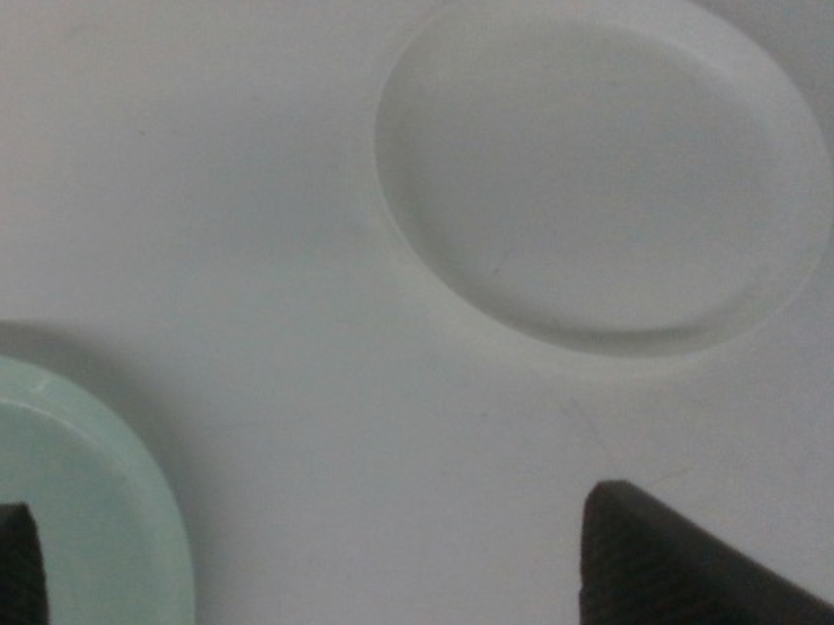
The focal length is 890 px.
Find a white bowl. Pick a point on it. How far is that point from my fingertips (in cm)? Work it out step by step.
Where the fingertips would meet: pixel (320, 560), depth ≈ 11.9 cm
White bowl: pixel (605, 163), depth ≈ 38.2 cm
Ahead = object depth − fingertip depth = 38.2 − 11.9 = 26.3 cm
Right of the fingertips ≈ 13.1 cm
Down from the fingertips ≈ -10.2 cm
Straight-line distance = √(ahead² + right² + down²) = √(26.3² + 13.1² + (-10.2)²) = 31.1 cm
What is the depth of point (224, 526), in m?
0.318
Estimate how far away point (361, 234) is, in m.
0.368
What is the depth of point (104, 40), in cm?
41.0
